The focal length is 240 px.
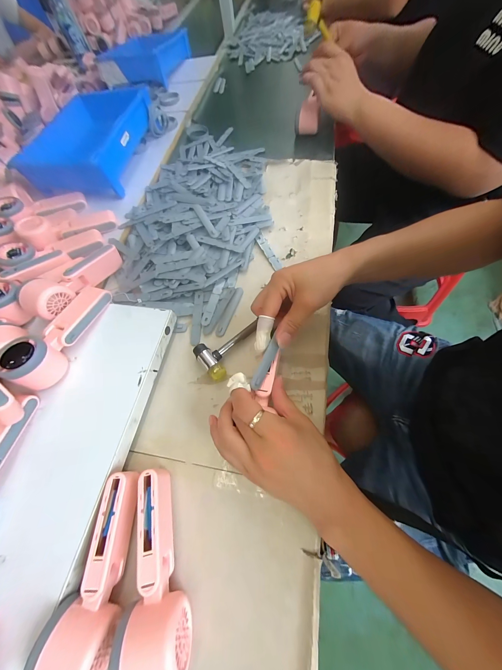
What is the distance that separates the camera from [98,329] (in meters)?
0.360

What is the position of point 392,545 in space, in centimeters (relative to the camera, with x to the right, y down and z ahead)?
(12.9, 19.2, 21.6)

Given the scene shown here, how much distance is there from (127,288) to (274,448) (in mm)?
365

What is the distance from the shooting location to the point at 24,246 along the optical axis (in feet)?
1.354

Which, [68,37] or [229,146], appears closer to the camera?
[229,146]

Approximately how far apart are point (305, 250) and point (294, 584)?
44.6 cm

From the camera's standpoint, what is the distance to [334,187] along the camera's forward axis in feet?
1.608

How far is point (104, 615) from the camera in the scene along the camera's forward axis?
224 mm

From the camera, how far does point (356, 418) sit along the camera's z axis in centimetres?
52.5

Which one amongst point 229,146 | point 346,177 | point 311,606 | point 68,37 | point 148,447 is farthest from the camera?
point 68,37

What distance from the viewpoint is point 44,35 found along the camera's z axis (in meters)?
1.236

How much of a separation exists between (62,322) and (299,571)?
0.426 metres

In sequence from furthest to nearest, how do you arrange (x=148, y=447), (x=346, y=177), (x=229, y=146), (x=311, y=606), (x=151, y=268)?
(x=346, y=177) → (x=229, y=146) → (x=151, y=268) → (x=148, y=447) → (x=311, y=606)

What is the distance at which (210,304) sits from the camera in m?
0.398

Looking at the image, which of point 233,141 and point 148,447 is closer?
point 148,447

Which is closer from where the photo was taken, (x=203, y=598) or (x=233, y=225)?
(x=203, y=598)

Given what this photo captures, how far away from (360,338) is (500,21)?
564mm

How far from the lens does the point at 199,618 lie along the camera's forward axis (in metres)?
0.245

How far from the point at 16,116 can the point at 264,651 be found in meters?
1.300

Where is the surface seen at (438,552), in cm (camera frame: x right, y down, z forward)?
(27.5, 31.9, 34.6)

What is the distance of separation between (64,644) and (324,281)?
0.421m

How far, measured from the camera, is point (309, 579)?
23.7 cm

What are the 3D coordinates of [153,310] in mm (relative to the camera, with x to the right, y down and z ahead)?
(-154, -39, 373)
